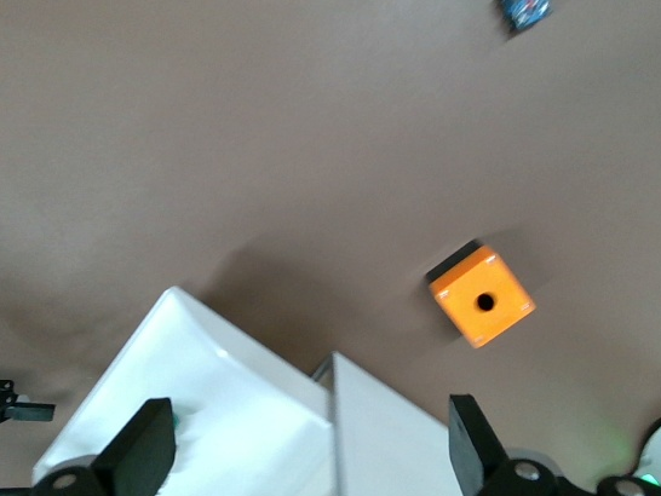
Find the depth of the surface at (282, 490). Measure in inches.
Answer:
roughly 20.1 inches
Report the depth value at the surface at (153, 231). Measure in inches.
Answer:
roughly 20.5 inches
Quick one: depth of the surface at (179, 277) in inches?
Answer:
roughly 21.1 inches
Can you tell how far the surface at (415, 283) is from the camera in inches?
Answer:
roughly 21.1 inches
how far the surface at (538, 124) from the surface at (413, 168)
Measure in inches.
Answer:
roughly 5.5 inches
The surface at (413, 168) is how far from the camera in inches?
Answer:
roughly 19.7 inches
